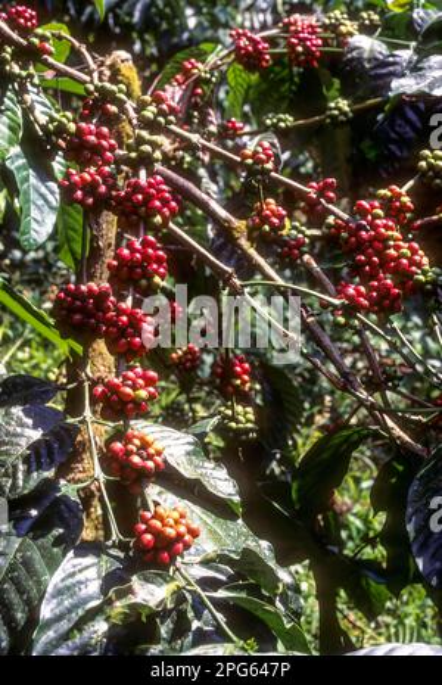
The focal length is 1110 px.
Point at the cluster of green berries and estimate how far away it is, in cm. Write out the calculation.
Pixel: (237, 423)
Edges: (220, 410), (257, 435)
Size in the image = √((257 − 220)² + (435 − 410)²) = 45 px
Actual size ≈ 4.3 cm
Distance from the camera = focal length × actual size ÷ size in the image = 1110 × 4.3 ÷ 45 = 106.1 cm
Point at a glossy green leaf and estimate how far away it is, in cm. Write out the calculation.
Pixel: (193, 463)
Edges: (136, 422), (239, 501)
Size in the image = √((239 − 136)² + (501 − 422)²) = 130 px
Actual size ≈ 9.8 cm
Distance from the camera = focal length × actual size ÷ size in the image = 1110 × 9.8 ÷ 130 = 83.7 cm
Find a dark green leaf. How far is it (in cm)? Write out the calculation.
Pixel: (395, 517)
Edges: (394, 457), (397, 594)
Size in the image = √((397 − 394)² + (594 − 457)²) = 137 px
Actual size ≈ 12.5 cm
Distance from the camera = focal length × actual size ÷ size in the image = 1110 × 12.5 ÷ 137 = 101.3 cm
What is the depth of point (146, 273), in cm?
83.9
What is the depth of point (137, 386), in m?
0.824
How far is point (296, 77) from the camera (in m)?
1.344
